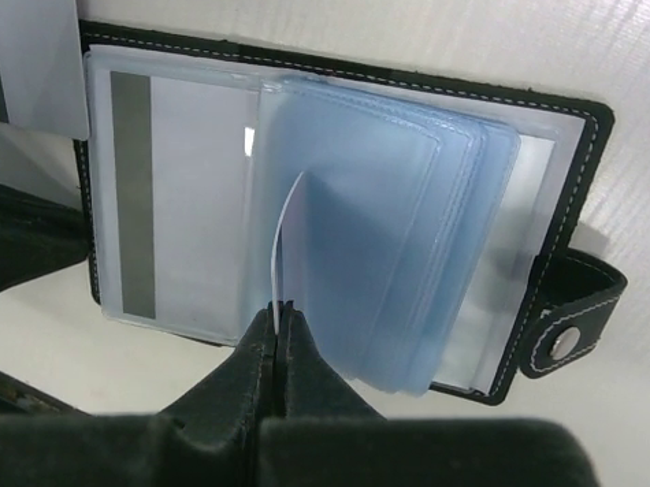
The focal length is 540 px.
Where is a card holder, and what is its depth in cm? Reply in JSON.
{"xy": [434, 209], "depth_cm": 15.0}
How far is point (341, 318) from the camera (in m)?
0.173
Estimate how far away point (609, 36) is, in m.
0.130
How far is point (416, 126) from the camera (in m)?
0.142
